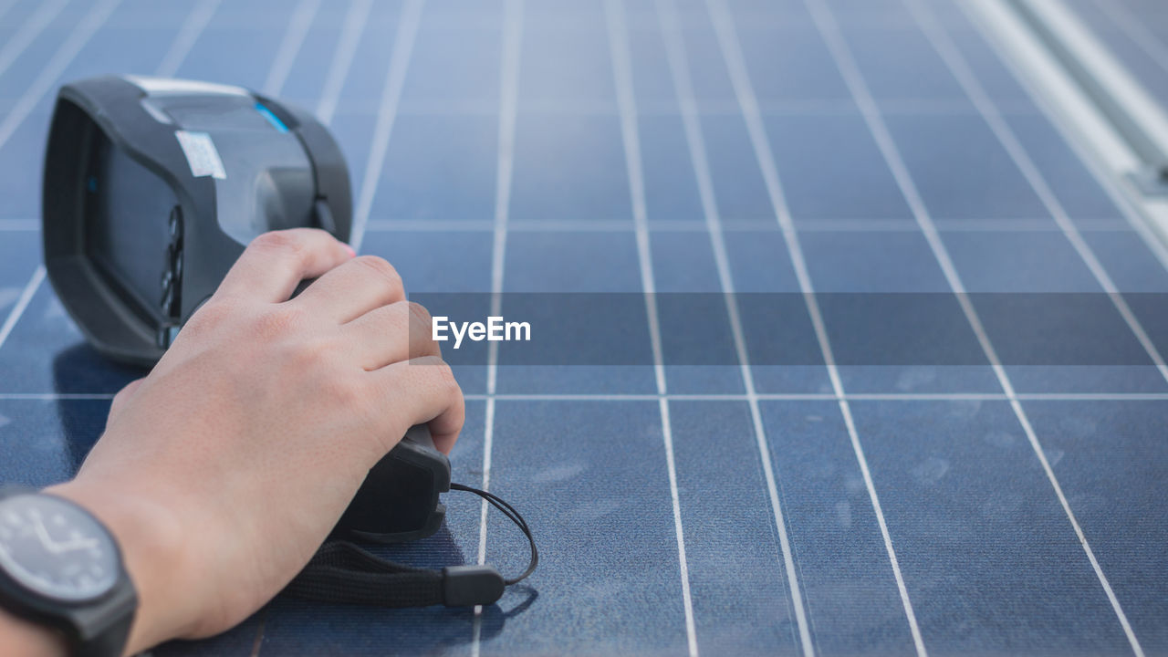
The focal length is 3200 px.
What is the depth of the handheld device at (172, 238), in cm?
134.8
